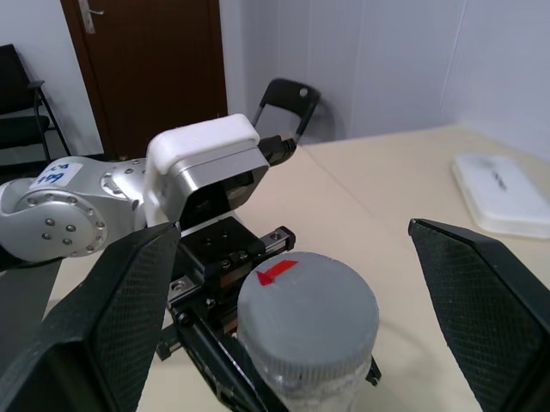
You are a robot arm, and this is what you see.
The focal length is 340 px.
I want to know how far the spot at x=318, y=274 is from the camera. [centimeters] Approximately 12.6 cm.
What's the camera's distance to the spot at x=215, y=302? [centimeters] Approximately 15.6 cm.
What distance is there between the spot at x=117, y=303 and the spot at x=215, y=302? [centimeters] Approximately 9.7 cm.
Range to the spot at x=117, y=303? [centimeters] Approximately 6.2 cm.
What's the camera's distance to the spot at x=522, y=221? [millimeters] Approximately 429 mm.
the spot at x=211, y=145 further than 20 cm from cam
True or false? False.
